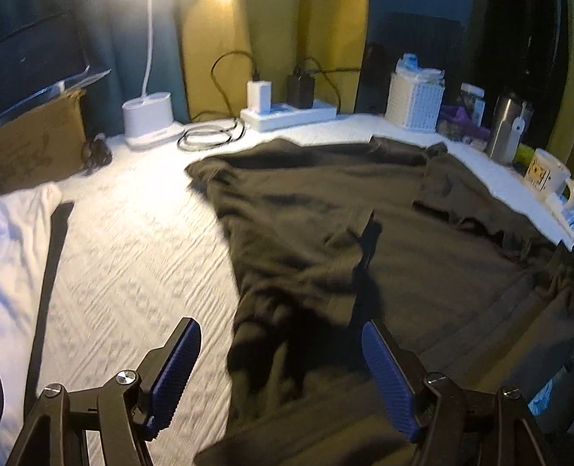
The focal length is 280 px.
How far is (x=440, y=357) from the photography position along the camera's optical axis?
0.165m

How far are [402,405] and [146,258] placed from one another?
232 mm

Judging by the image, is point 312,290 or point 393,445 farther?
point 312,290

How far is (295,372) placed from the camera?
6.03 inches

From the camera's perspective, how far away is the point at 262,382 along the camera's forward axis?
0.143m

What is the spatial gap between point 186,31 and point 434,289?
0.524 m

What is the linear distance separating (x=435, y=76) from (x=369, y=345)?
1.862 feet

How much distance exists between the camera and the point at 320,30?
43.2cm

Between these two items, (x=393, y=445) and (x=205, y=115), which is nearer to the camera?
(x=393, y=445)

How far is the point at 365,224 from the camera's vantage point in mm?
260

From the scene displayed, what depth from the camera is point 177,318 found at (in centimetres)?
18.7

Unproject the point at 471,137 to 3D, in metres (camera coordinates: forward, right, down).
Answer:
(0.522, 0.438, -0.237)

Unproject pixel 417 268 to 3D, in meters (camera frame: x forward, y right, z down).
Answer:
(0.234, 0.121, 0.032)

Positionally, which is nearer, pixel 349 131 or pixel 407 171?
pixel 407 171

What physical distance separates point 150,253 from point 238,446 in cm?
18.6

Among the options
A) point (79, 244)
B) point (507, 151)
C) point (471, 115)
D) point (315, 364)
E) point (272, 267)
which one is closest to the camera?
point (315, 364)

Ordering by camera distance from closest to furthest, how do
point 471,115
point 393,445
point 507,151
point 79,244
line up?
point 393,445 → point 79,244 → point 507,151 → point 471,115

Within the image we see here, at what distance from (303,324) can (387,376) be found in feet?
0.300

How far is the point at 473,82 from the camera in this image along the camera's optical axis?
56.6cm

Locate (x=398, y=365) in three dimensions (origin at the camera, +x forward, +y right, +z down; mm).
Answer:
(77, 37, 43)

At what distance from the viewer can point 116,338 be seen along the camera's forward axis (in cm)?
16.5

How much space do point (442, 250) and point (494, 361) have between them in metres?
0.129

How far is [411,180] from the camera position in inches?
13.93
